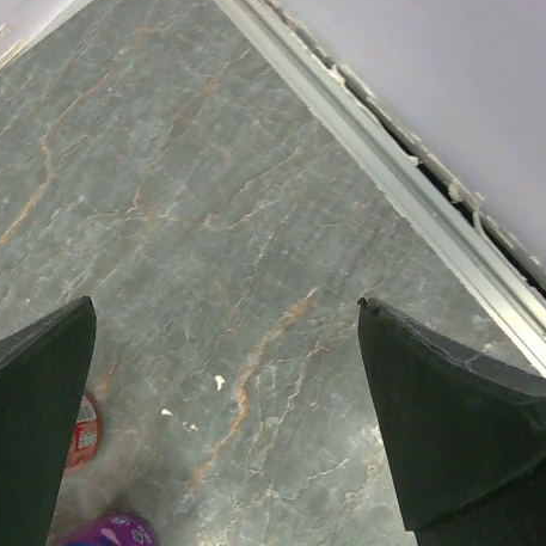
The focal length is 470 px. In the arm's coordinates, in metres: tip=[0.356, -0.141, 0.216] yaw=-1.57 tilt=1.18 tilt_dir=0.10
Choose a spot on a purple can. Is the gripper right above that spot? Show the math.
Purple can: pixel (115, 528)
Where the gripper would land: (291, 358)
Offset right in the picture ≈ -0.116 m
Offset up in the picture ≈ -0.112 m
Picture right, in the arm's axes = (cos(yaw), sin(yaw)) = (cos(-1.57), sin(-1.57)) = (0.001, -1.000)
Picture up, in the arm's axes = (-sin(yaw), cos(yaw)) = (1.000, 0.001)
Move = offset right × picture right + offset up × picture up = -0.116 × (0.001, -1.000) + (-0.112) × (1.000, 0.001) = (-0.112, 0.116) m
Goal = tip + move = (0.356, -0.141) + (-0.112, 0.116) = (0.244, -0.025) m
Length of the move = √((-0.112)² + 0.116²) = 0.161 m
Lined up (within 0.02 m)? 0.161 ≥ 0.02, so no
